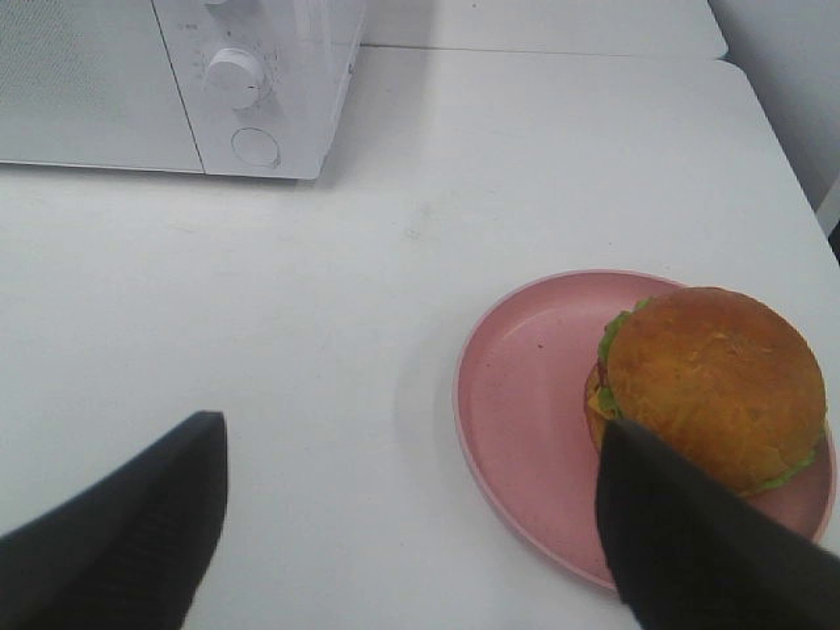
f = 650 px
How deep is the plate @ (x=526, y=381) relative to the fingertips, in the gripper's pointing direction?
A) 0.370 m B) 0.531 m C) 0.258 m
C) 0.258 m
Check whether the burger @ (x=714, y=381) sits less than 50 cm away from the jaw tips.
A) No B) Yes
B) Yes
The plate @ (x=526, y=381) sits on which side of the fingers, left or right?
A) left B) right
B) right
